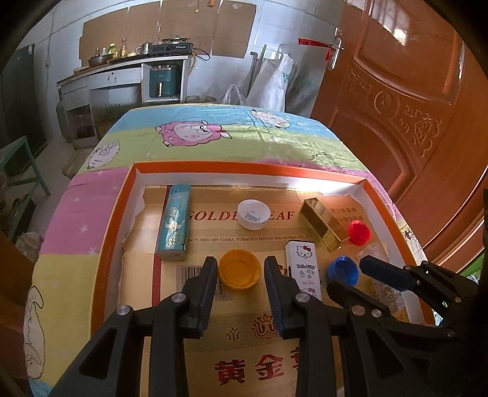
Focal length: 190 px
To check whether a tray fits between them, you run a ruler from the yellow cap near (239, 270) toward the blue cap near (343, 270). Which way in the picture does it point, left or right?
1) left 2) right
2)
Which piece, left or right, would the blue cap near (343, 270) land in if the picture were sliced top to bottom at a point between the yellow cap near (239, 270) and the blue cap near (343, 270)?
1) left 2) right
2)
